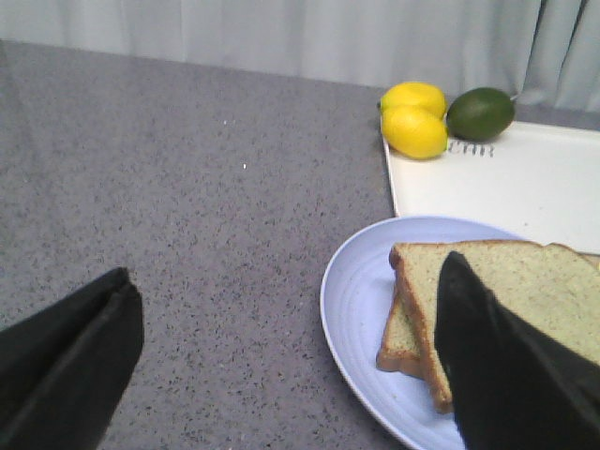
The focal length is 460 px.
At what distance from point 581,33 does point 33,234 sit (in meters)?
0.73

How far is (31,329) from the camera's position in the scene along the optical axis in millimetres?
72

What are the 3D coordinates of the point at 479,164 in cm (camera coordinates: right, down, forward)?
(21.3, -4.7, 55.1)

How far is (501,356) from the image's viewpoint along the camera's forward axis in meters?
0.08

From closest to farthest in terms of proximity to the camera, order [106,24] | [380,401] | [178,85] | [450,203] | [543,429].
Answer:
[543,429] → [380,401] → [450,203] → [178,85] → [106,24]

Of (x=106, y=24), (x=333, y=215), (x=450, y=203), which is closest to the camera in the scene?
(x=333, y=215)

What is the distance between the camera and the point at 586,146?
24.15 inches

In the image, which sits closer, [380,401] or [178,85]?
[380,401]

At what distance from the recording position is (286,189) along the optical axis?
47.7 cm

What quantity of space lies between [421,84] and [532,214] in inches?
8.24

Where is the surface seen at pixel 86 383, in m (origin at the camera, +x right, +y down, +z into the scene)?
(-0.036, 0.030, 0.078)

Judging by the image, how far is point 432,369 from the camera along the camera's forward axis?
281 mm

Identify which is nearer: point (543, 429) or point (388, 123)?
point (543, 429)

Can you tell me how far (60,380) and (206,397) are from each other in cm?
24.0

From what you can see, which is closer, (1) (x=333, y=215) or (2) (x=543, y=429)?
(2) (x=543, y=429)

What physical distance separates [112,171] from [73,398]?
434mm

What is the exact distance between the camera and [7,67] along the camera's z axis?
65.1 centimetres

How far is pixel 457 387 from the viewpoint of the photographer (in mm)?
97

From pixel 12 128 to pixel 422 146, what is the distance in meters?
0.46

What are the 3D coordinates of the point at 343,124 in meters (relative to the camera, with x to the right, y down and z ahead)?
(0.057, -0.106, 0.609)

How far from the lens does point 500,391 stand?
8.2cm

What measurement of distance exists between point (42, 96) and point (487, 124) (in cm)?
55.8

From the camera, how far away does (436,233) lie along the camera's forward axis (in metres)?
0.41
